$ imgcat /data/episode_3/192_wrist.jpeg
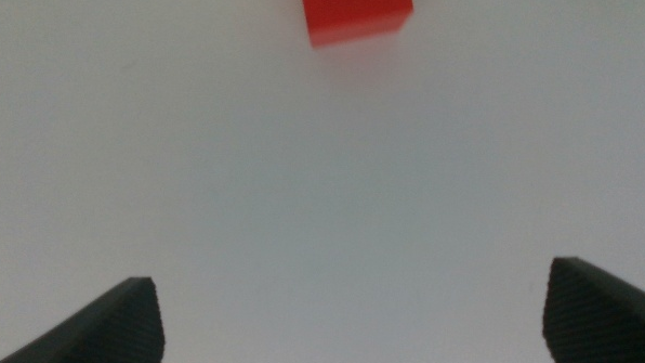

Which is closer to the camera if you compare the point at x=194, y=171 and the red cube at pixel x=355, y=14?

red cube at pixel x=355, y=14

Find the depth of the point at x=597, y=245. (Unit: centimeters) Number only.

29.0

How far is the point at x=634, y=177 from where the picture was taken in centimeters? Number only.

28.4

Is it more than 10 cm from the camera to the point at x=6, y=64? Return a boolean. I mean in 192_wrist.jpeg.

True

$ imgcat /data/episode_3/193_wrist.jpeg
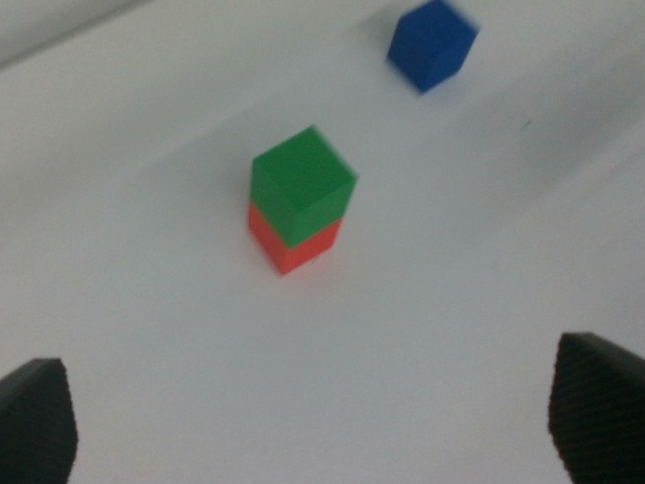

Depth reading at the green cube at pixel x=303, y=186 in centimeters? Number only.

39.0

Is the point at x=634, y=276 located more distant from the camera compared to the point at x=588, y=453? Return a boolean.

True

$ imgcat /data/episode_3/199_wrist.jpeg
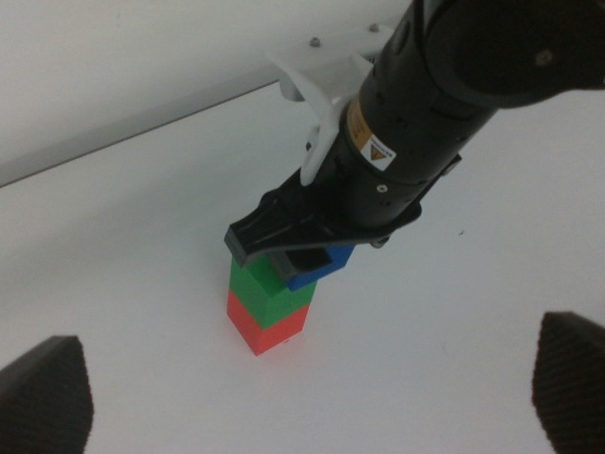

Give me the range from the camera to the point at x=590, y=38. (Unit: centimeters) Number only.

18.9

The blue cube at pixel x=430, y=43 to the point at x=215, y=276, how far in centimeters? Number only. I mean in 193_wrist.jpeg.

27.3

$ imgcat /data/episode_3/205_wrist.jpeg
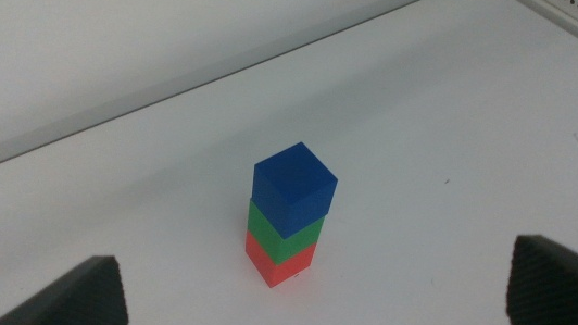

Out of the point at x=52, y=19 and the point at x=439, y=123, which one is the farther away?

point at x=439, y=123

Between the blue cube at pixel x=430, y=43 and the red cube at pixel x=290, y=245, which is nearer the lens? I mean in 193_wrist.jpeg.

red cube

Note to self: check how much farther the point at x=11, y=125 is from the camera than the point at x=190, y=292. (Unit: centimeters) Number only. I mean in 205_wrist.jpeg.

12.7

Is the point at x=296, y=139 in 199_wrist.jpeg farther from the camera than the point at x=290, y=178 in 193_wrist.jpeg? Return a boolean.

True

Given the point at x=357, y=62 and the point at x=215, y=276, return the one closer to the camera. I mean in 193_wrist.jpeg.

point at x=215, y=276

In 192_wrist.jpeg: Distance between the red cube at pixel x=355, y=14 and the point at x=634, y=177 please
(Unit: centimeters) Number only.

19.3

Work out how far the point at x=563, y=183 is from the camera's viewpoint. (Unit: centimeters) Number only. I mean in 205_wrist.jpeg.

61.2

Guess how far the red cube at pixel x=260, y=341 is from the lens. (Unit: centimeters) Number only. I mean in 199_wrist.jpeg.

46.4

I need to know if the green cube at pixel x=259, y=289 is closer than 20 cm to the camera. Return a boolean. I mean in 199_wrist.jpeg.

False

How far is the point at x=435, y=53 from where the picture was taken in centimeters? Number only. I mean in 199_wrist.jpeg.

21.2

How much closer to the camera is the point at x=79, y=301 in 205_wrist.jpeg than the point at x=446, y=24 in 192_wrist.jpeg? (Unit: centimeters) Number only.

17.6

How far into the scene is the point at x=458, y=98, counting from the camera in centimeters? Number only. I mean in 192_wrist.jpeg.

27.9

